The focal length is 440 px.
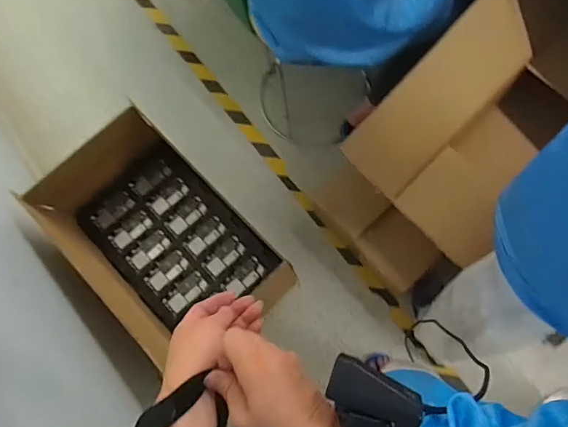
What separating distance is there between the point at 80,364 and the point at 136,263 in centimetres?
36.9

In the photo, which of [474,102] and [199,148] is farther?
[199,148]

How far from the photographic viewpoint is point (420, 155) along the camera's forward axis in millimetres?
978

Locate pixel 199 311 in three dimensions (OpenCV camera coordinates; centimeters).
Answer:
(-8.5, 10.1, 46.5)

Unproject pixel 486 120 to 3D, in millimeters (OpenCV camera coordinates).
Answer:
(460, -211, 971)

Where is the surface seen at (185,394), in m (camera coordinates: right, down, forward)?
(-0.077, 0.143, 0.360)

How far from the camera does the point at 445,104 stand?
0.938 meters

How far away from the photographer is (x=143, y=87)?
1.603 m

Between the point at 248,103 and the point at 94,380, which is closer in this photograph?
the point at 94,380

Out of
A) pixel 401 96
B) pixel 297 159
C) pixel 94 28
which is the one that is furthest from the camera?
pixel 94 28

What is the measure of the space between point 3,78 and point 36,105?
0.134 meters

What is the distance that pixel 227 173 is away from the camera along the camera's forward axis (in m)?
1.520

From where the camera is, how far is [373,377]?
32.2 cm

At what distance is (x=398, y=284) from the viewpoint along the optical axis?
3.735 feet

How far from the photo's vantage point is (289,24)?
3.126 feet

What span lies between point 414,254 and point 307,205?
0.433m

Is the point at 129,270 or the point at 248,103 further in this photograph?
the point at 248,103

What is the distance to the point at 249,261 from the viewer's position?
126.2 centimetres

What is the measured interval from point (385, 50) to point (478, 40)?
0.212 meters

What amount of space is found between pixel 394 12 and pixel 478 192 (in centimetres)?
45.1

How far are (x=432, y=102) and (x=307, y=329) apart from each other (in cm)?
78.4

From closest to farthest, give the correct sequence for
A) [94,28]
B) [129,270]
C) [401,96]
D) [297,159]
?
[401,96]
[129,270]
[297,159]
[94,28]

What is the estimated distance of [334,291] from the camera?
4.427ft
